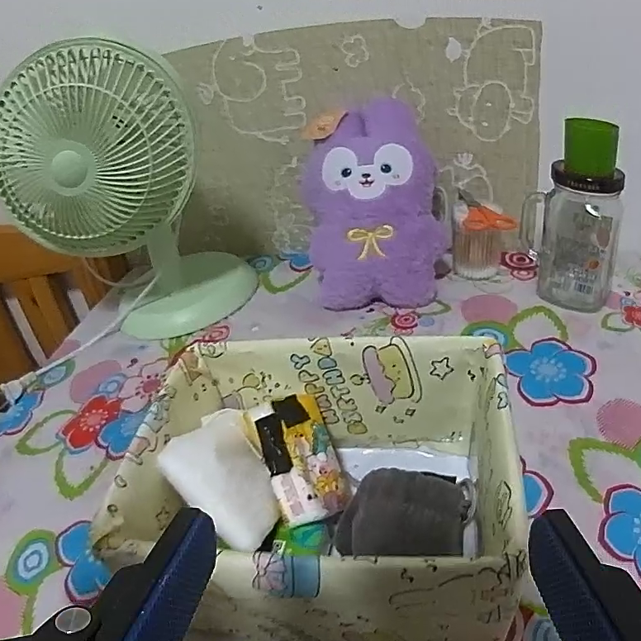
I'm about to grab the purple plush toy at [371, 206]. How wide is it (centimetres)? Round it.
Best guess: 12 cm.

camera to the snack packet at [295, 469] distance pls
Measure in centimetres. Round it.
Depth: 27 cm.

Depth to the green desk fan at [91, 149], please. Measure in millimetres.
341 mm from the camera.

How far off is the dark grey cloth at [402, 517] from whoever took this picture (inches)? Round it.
10 in or so.

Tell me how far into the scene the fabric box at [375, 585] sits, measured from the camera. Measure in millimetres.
Maybe 187 mm.

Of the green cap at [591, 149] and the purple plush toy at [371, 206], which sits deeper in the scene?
That would be the purple plush toy.

